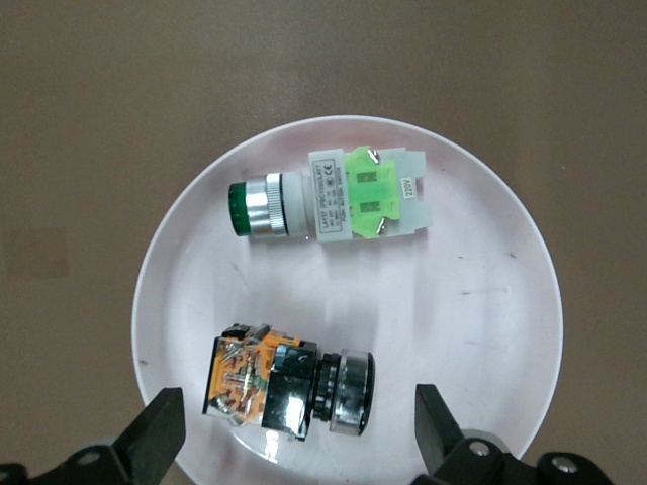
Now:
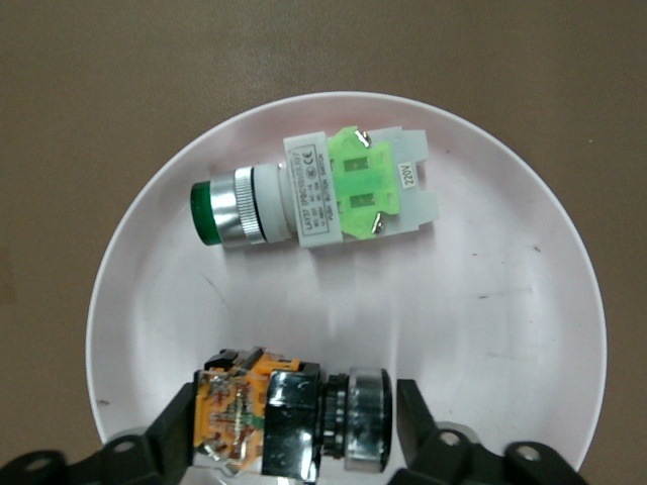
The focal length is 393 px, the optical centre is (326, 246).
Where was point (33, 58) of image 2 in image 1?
[96, 68]
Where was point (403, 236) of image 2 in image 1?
[401, 238]
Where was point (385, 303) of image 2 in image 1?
[383, 294]
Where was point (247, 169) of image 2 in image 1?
[276, 174]
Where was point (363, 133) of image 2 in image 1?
[374, 152]
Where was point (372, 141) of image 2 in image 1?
[381, 159]
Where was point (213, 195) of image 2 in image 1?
[248, 195]
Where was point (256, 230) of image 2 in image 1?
[281, 226]
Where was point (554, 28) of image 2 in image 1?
[538, 71]
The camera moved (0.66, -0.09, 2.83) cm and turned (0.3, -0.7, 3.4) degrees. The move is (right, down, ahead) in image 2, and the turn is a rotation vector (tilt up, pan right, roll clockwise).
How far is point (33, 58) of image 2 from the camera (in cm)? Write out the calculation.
Match in image 1: (96, 68)
Lens distortion: small
With the camera's turn undone = (96, 68) rotated by (-0.3, 0.7, -3.4) degrees = (93, 85)
Shift in x = 93 - 33 = 60 px
Pixels from centre = 93 - 326 = -233 px
Depth = (focal length * move right - pixels from centre * move ahead) / shift = (393 * 0.66 - (-233) * 2.83) / 60 = (259.38 - (-659.39)) / 60 = 918.77 / 60 = 15.3 cm
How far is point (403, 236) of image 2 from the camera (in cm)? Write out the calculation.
Match in image 1: (401, 238)
Lens distortion: small
With the camera's turn undone = (401, 238) rotated by (-0.3, 0.7, -3.4) degrees = (405, 235)
Shift in x = 405 - 403 = 2 px, too small to triangulate
Depth by eye ~ 15.5 cm
